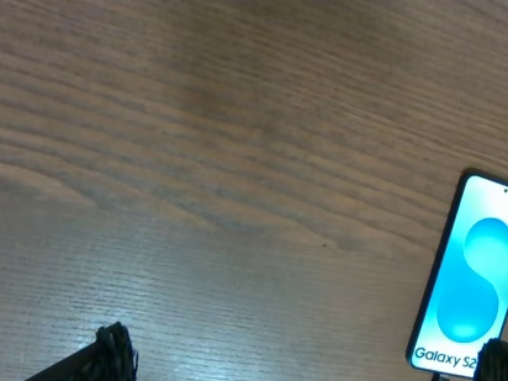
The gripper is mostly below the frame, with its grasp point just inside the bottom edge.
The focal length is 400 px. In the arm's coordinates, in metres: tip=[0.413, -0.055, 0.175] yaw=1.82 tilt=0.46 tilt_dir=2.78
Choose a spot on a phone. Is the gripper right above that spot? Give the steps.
Phone: pixel (497, 205)
Where the gripper would land: (228, 248)
Error right in the image ≈ 0.204 m
Error up in the image ≈ 0.031 m
Image right, in the arm's axes = (cos(yaw), sin(yaw)) = (cos(1.82), sin(1.82)) = (-0.247, 0.969)
Image up, in the arm's axes = (-sin(yaw), cos(yaw)) = (-0.969, -0.247)
Move = error right × image right + error up × image up = 0.204 × (-0.247, 0.969) + 0.031 × (-0.969, -0.247) = (-0.080, 0.190) m
Goal = tip + move = (0.413, -0.055) + (-0.080, 0.190) = (0.333, 0.135) m
Distance to move = √((-0.080)² + 0.190²) = 0.206 m
Lined up (within 0.02 m)? 0.206 ≥ 0.02, so no
